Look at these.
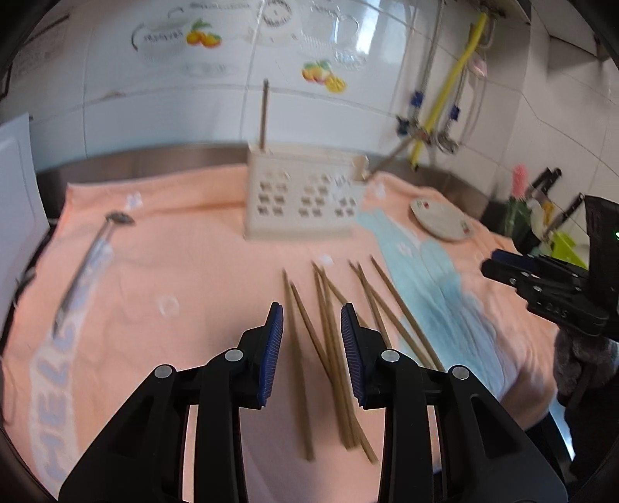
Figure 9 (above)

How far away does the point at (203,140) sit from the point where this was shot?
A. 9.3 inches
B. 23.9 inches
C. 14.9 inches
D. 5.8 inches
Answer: C.
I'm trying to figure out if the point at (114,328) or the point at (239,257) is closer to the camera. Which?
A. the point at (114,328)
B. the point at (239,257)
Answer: A.
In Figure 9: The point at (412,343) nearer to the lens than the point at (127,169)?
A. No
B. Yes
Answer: B.
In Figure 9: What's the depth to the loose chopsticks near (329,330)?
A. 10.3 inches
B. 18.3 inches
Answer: A.
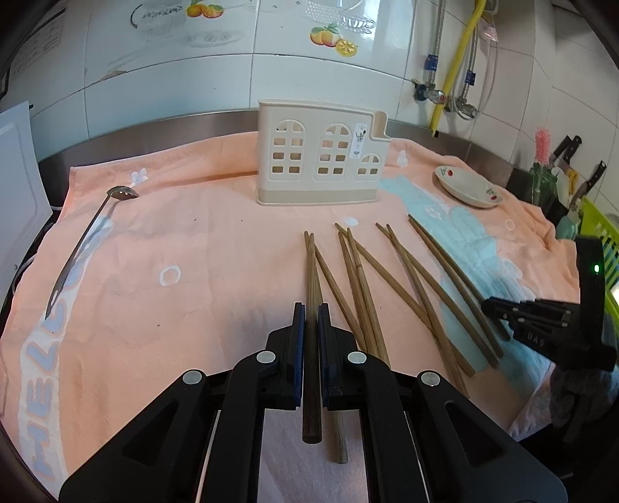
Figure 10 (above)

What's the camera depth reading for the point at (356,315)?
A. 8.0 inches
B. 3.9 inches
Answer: A.
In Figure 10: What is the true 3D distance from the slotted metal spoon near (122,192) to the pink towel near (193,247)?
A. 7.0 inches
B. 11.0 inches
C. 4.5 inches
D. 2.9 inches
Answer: A.
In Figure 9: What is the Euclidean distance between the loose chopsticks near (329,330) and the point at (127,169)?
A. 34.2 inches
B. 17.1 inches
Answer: B.
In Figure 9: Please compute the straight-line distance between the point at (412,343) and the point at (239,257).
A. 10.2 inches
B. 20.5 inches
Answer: A.
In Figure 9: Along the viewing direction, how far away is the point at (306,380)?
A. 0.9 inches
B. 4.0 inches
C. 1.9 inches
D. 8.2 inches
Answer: D.
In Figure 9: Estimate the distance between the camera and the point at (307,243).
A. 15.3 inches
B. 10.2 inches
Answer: A.
